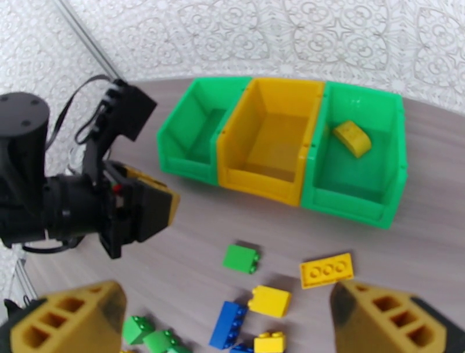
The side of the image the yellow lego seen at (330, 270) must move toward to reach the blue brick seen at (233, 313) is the left.
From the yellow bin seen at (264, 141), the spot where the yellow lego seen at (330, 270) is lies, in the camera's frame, 7 cm to the right, 17 cm down and 14 cm back.
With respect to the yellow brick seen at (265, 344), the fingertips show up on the left side of the frame.
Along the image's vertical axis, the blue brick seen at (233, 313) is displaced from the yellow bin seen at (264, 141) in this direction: down.
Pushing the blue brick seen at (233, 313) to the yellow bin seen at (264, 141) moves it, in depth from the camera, farther
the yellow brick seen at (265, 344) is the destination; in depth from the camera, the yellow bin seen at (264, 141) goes closer
